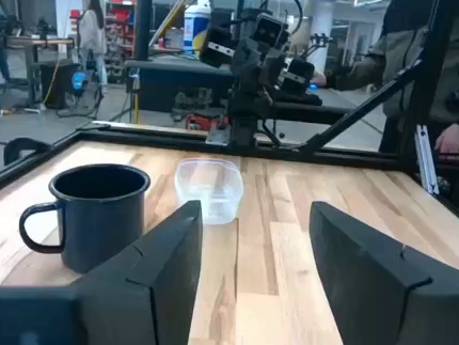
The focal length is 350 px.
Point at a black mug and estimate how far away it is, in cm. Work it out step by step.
Position in the image: (91, 231)
Opposite edges: (36, 250), (144, 173)
Size in the image = √((144 - 36)² + (250 - 173)²) = 133 px
Real size ≈ 12.9 cm
Distance = focal length · real size / size in the image = 350 · 12.9 / 133 = 33.9 cm
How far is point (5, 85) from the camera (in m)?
3.37
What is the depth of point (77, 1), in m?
3.81
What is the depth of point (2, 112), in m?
3.02
